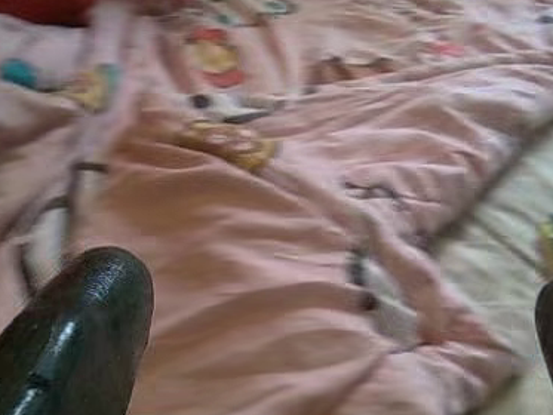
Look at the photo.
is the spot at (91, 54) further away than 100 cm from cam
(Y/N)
N
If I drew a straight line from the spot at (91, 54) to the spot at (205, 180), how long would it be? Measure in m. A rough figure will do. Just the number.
0.28
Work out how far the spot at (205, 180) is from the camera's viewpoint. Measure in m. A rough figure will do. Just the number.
0.38
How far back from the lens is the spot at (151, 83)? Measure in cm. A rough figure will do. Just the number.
60
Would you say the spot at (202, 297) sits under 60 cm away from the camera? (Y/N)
Y
